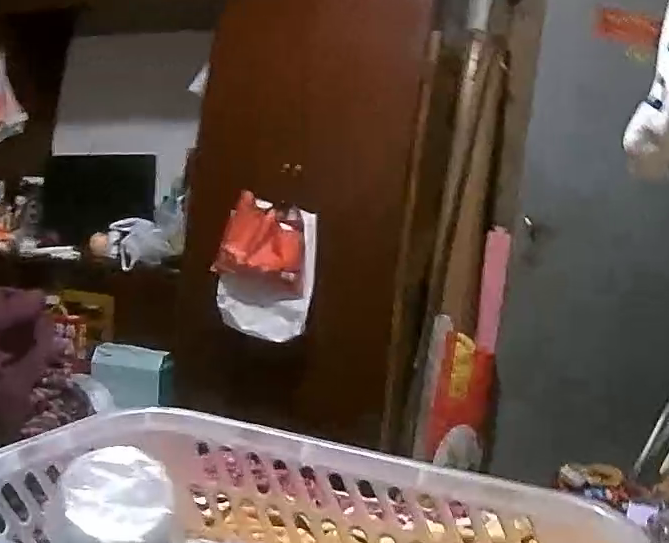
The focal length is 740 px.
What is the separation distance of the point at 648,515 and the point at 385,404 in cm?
116.5

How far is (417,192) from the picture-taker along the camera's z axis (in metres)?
2.43

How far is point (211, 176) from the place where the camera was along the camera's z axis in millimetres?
2590

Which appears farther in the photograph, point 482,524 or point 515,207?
point 515,207

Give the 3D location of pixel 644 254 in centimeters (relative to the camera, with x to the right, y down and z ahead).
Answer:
(107.3, -8.1, 246.0)

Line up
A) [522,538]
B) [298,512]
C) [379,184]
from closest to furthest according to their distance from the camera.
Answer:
[522,538] < [298,512] < [379,184]

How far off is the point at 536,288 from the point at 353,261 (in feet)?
2.19

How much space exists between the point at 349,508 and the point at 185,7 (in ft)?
8.97

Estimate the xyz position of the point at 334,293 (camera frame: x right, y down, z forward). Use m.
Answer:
(0.000, 0.071, 2.457)

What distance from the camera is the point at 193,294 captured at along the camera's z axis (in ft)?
8.57

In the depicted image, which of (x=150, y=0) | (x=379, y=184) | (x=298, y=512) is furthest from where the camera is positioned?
(x=150, y=0)

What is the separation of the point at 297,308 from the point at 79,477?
7.237ft

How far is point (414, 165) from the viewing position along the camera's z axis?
238.1cm

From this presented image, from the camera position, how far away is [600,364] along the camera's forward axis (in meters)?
2.50

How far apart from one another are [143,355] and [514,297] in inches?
52.45

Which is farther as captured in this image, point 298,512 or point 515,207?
point 515,207

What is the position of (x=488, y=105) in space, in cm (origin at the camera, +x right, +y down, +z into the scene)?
(54.4, -62.4, 268.8)

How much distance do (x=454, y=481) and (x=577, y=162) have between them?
2356 mm

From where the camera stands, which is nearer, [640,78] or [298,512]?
[298,512]

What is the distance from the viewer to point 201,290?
2601mm

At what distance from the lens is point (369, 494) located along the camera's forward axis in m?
0.37

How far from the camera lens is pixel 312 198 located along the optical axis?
8.124 ft

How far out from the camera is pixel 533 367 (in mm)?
2572
